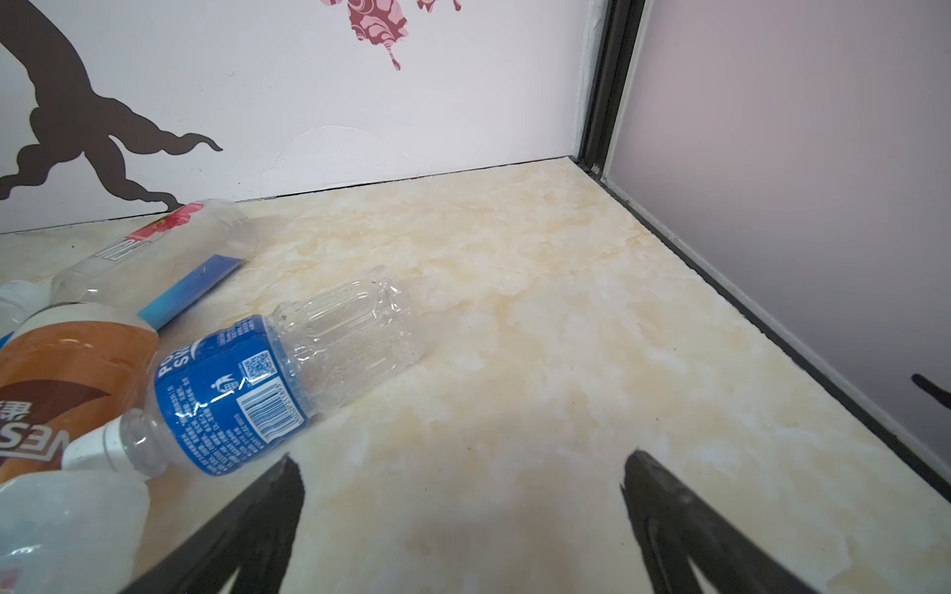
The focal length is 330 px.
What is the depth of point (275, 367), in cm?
15.7
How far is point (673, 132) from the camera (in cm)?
36.1
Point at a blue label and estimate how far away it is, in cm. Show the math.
Position in the image: (229, 407)
Edge pixels: (201, 339), (259, 454)
Span in pixels = √((259 − 201)² + (454 − 339)²) = 129 px
Real span ≈ 5.8 cm
Depth = focal length × real span ÷ span in pixels = 330 × 5.8 ÷ 129 = 14.8 cm
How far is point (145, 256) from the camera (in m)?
0.24
